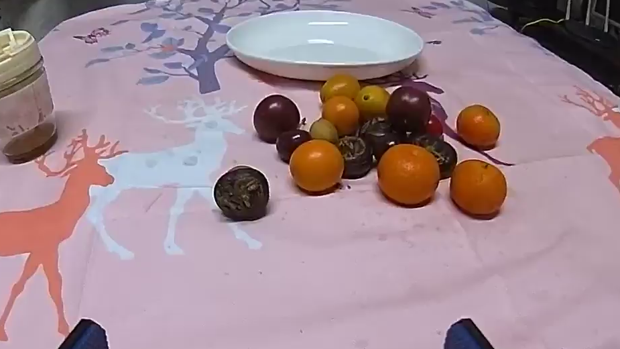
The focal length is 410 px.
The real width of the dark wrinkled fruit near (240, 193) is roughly 3.7 cm.
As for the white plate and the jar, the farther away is the white plate.
